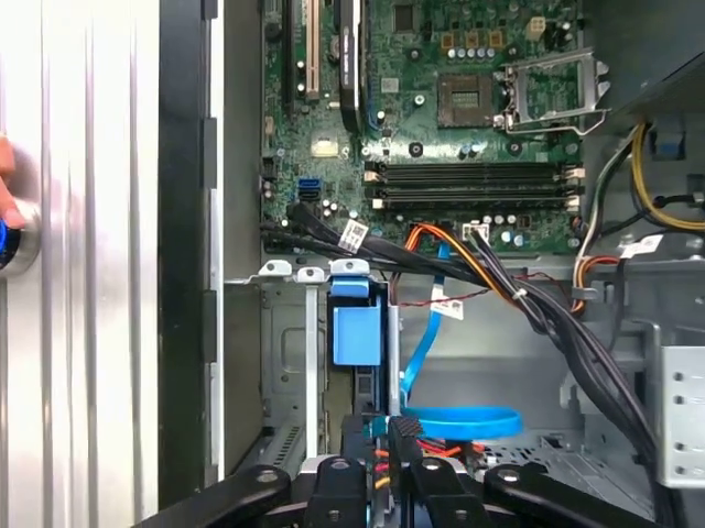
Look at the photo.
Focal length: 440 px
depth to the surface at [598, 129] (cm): 32.8
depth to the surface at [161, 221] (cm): 18.8
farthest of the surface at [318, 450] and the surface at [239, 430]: surface at [239, 430]
